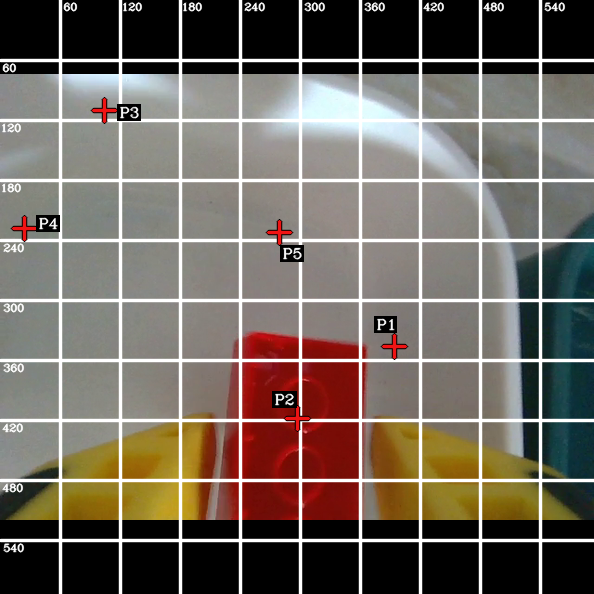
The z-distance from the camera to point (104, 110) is 10.1 centimeters.
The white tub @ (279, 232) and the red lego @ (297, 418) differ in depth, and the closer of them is the red lego.
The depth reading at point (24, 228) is 12.0 centimeters.
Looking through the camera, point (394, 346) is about 13.7 centimeters away.
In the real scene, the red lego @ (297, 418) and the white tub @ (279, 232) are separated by 8.7 centimeters, point to point.
